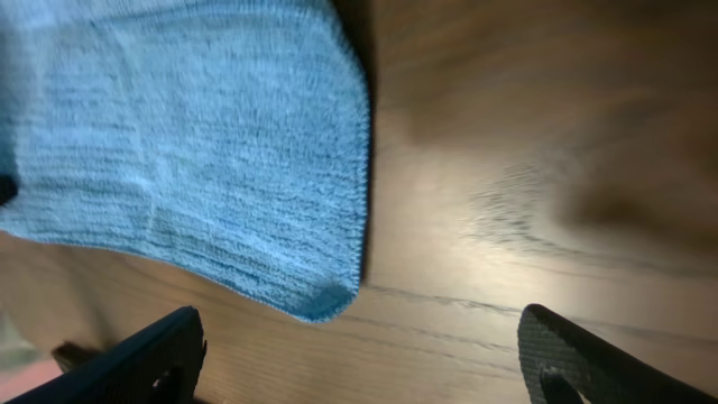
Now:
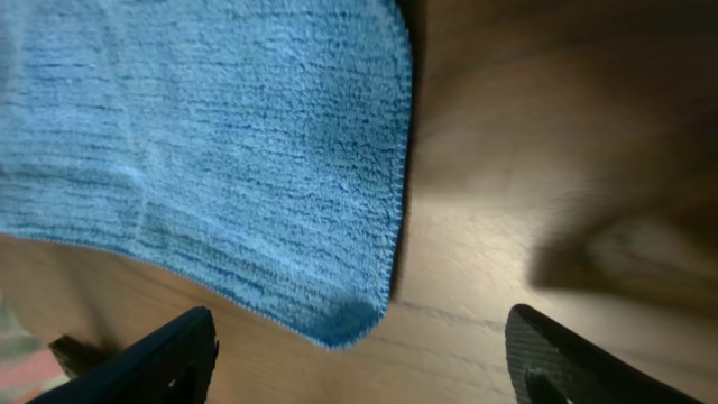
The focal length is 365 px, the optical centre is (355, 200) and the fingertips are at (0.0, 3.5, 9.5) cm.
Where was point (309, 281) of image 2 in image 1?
[296, 271]
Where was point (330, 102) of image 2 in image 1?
[308, 124]
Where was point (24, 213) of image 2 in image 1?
[43, 220]
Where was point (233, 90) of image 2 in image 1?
[232, 113]
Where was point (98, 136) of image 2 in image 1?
[111, 151]
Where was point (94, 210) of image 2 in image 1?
[108, 216]
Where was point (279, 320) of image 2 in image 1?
[273, 304]
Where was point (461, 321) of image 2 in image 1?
[418, 298]
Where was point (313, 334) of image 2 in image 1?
[300, 313]
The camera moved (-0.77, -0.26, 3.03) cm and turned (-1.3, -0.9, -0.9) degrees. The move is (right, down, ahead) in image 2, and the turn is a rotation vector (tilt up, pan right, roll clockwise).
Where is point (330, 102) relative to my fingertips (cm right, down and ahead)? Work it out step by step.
In image 1: (308, 124)
Lens distortion: small
With the camera's turn undone = (308, 124) rotated by (1.3, 0.9, 0.9) degrees = (315, 115)
Disparity in x = 315 - 330 = -15 px
Pixels from centre = 315 - 355 = -40 px
Depth = (focal length × move right - pixels from centre × move ahead) / disparity = (365 × (-0.77) - (-40) × 3.03) / (-15) = (-281.05 - (-121.2)) / (-15) = -159.85 / (-15) = 10.7 cm
Right of the camera = (x - centre x) × depth / focal length = (330 - 355) × 10.7 / 365 = -0.7 cm
Down from the camera = (y - centre y) × depth / focal length = (102 - 200) × 10.7 / 365 = -2.9 cm
Offset = (right, down, depth) - fingertips = (-0.7, -2.9, 10.7) - (0.0, 3.5, 9.5) = (-0.7, -6.4, 1.2) cm
Would the fingertips close on that exact spot? no
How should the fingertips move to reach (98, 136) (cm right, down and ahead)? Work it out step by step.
In image 1: (111, 151)
Lens distortion: small
With the camera's turn undone = (111, 151) rotated by (1.3, 0.9, 0.9) degrees = (119, 139)
Disparity in x = 119 - 98 = 21 px
Pixels from centre = 119 - 355 = -236 px
Depth = (focal length × move right - pixels from centre × move ahead) / disparity = (365 × (-0.77) - (-236) × 3.03) / 21 = (-281.05 - (-715.08)) / 21 = 434.03 / 21 = 20.7 cm
Right of the camera ≈ -14.8 cm
Down from the camera ≈ -3.7 cm
Offset = (right, down, depth) - fingertips = (-14.8, -3.7, 20.7) - (0.0, 3.5, 9.5) = (-14.8, -7.2, 11.2) cm
Would the fingertips close on that exact spot? no
